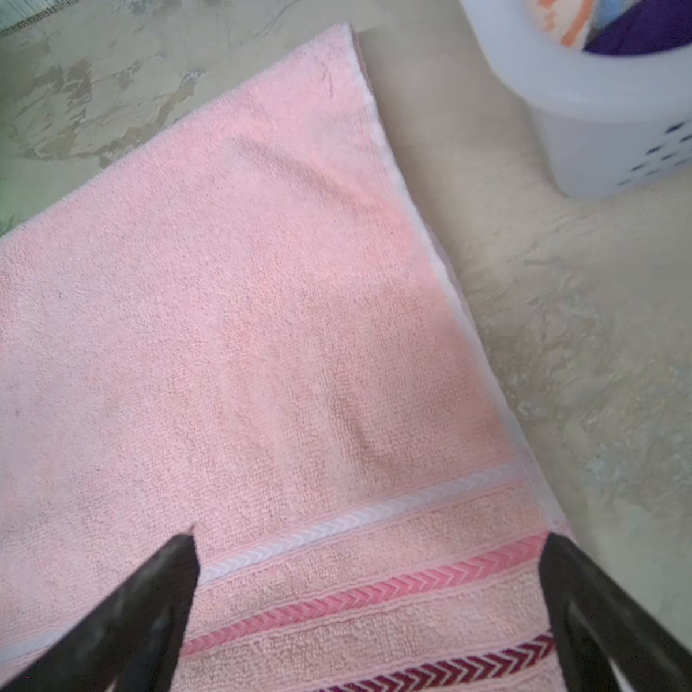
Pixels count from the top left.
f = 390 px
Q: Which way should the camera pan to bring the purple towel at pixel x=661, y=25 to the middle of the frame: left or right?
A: right
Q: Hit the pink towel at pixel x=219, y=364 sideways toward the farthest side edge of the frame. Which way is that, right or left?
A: right
